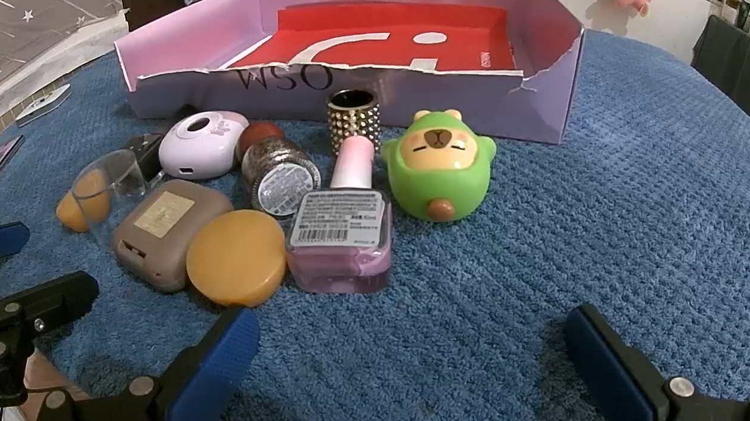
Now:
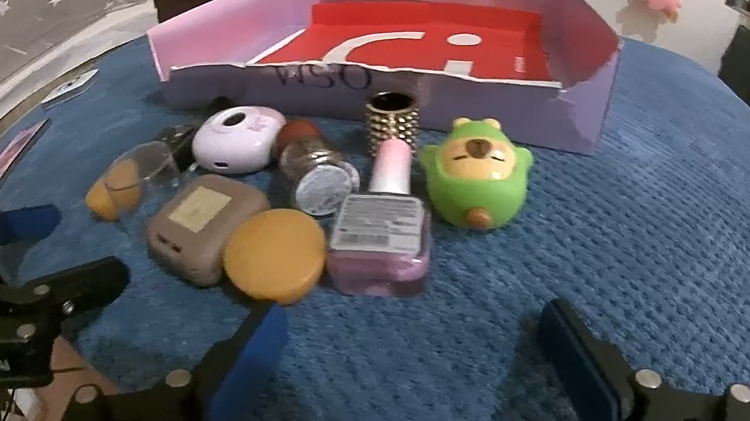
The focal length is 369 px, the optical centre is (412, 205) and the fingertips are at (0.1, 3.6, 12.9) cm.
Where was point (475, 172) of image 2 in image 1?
[435, 163]
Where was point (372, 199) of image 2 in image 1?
[332, 195]
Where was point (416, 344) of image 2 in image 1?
[382, 340]
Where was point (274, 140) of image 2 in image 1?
[237, 143]
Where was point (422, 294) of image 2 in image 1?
[386, 289]
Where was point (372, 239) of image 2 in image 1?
[331, 234]
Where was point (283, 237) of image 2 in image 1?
[245, 238]
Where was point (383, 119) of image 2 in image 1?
[344, 116]
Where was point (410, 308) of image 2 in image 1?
[375, 304]
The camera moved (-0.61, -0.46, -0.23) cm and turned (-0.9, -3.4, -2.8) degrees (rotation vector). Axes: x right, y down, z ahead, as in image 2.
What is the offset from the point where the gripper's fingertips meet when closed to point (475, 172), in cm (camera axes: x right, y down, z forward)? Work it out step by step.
In image 1: (435, 163)
Lens distortion: small
Without the rotation = (435, 163) rotated by (0.9, 3.4, 2.8) degrees = (459, 159)
Disparity in x = 459 - 475 = -16 px
Pixels from centre = 459 - 412 = 47 px
Depth = (focal length * move right - pixels from centre * move ahead) / disparity = (369 * (-0.61) - 47 * (-0.23)) / (-16) = (-225.09 - (-10.81)) / (-16) = -214.28 / (-16) = 13.4 cm
Right of the camera = (x - centre x) * depth / focal length = (475 - 412) * 13.4 / 369 = 2.3 cm
Down from the camera = (y - centre y) * depth / focal length = (172 - 205) * 13.4 / 369 = -1.2 cm
Offset = (right, down, depth) - fingertips = (2.3, -1.2, 13.4) - (0.1, 3.6, 12.9) = (2.2, -4.8, 0.5) cm
Between the fingers? no
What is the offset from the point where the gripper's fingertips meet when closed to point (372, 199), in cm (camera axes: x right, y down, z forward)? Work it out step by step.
In image 1: (332, 195)
Lens distortion: small
Without the rotation = (332, 195) rotated by (0.9, 3.4, 2.8) degrees = (355, 186)
Disparity in x = 355 - 372 = -17 px
Pixels from centre = 355 - 412 = -57 px
Depth = (focal length * move right - pixels from centre * move ahead) / disparity = (369 * (-0.61) - (-57) * (-0.23)) / (-17) = (-225.09 - 13.11) / (-17) = -238.2 / (-17) = 14.0 cm
Right of the camera = (x - centre x) * depth / focal length = (372 - 412) * 14.0 / 369 = -1.5 cm
Down from the camera = (y - centre y) * depth / focal length = (199 - 205) * 14.0 / 369 = -0.2 cm
Offset = (right, down, depth) - fingertips = (-1.5, -0.2, 14.0) - (0.1, 3.6, 12.9) = (-1.6, -3.8, 1.1) cm
Between the fingers? no
